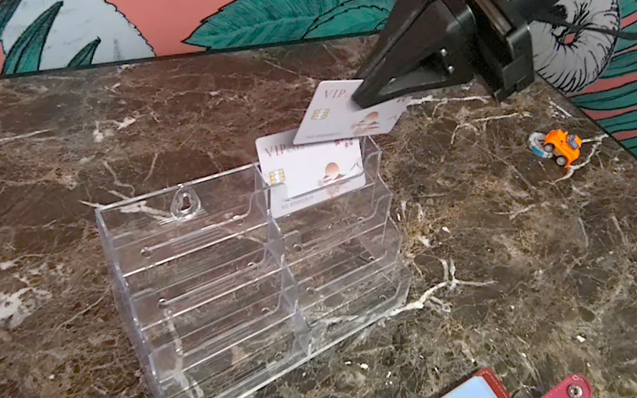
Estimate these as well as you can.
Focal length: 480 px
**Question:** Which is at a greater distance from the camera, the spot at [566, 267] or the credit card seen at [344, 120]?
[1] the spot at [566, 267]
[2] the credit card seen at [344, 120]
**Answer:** [1] the spot at [566, 267]

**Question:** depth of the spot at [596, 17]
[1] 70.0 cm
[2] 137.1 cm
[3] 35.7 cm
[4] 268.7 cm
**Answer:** [1] 70.0 cm

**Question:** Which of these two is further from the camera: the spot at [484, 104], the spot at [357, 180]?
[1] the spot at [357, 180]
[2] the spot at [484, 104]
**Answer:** [2] the spot at [484, 104]

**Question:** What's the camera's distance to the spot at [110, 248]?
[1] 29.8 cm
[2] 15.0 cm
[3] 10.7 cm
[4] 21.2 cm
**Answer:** [1] 29.8 cm

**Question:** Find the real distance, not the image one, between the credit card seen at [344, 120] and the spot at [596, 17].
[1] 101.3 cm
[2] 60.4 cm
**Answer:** [2] 60.4 cm

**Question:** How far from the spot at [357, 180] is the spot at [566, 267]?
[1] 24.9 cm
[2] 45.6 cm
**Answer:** [1] 24.9 cm

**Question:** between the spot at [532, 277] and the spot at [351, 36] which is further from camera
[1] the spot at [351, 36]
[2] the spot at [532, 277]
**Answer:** [1] the spot at [351, 36]

